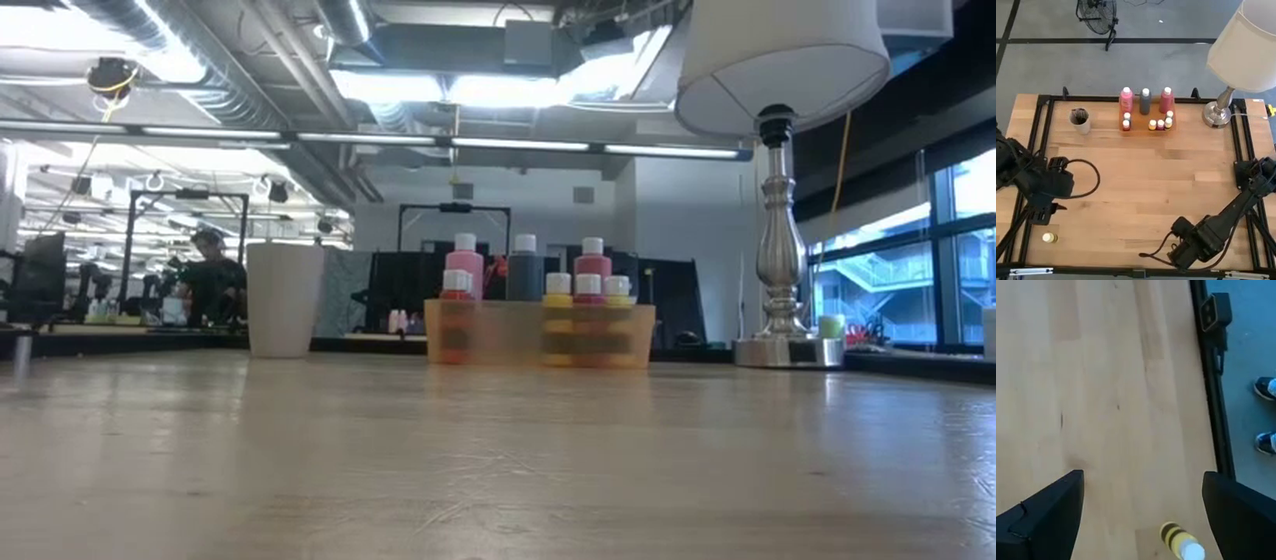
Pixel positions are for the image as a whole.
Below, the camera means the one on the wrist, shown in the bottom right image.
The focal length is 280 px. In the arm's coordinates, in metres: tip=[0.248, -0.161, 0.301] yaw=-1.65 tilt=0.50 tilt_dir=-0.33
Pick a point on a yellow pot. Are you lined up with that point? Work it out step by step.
Yellow pot: at (1182, 544)
Going straight down, the gripper lands at: (1097, 475)
Error right in the image ≈ 0.099 m
Error up in the image ≈ -0.083 m
Image right, in the arm's axes = (cos(yaw), sin(yaw)) = (cos(-1.65), sin(-1.65)) = (-0.079, -0.997)
Image up, in the arm's axes = (-sin(yaw), cos(yaw)) = (0.997, -0.079)
Move = error right * image right + error up * image up = 0.099 * (-0.079, -0.997) + (-0.083) * (0.997, -0.079) = (-0.091, -0.092) m
Goal = tip + move = (0.248, -0.161) + (-0.091, -0.092) = (0.157, -0.253) m
Distance to move = sqrt((-0.091)^2 + (-0.092)^2) = 0.129 m
Lined up (within 0.02 m)? 0.129 >= 0.02, so no
